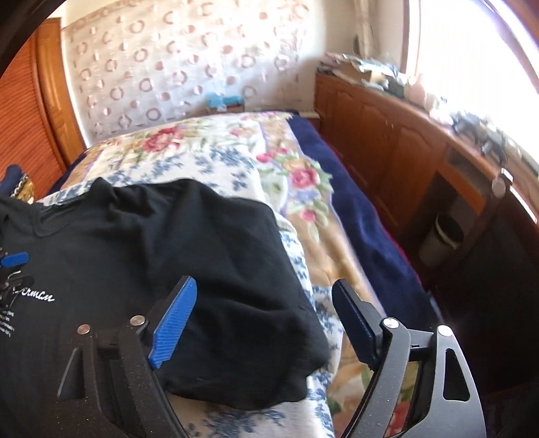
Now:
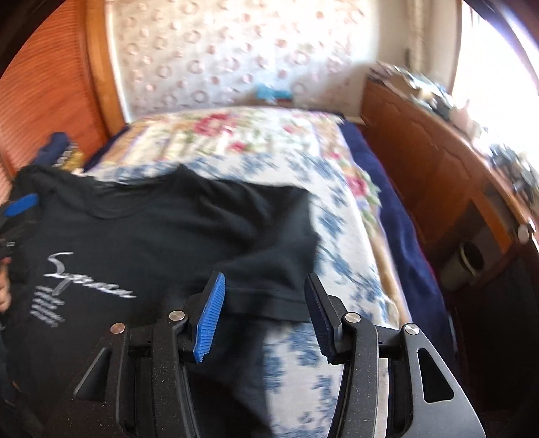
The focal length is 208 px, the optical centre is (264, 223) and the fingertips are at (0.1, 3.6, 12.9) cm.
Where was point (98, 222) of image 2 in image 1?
[39, 241]
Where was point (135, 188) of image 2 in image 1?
[67, 207]
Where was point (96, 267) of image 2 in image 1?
[36, 280]
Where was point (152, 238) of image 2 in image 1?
[72, 248]
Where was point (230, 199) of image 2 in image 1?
[131, 202]
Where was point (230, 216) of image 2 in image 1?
[134, 218]
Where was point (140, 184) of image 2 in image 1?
[70, 203]
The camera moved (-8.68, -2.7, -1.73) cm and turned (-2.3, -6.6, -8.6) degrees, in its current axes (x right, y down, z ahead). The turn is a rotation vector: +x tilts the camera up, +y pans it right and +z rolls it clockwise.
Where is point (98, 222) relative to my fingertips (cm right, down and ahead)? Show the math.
Match in image 1: (39, 241)
Lens distortion: too large to triangulate
Depth: about 22.5 cm
Right of the camera: about -23.5 cm
Down from the camera: about 0.0 cm
From the fingertips = (right, down, depth) - fingertips = (-23.5, 0.0, 22.5) - (0.1, 3.6, 12.9) = (-23.6, -3.6, 9.6) cm
Between the fingers? no
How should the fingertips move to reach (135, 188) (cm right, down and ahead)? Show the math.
Match in image 1: (67, 207)
Lens distortion: too large to triangulate
Depth: about 27.0 cm
Right of the camera: about -19.5 cm
Down from the camera: about -5.2 cm
From the fingertips = (right, down, depth) - fingertips = (-19.5, -5.2, 27.0) - (0.1, 3.6, 12.9) = (-19.6, -8.8, 14.1) cm
Between the fingers? no
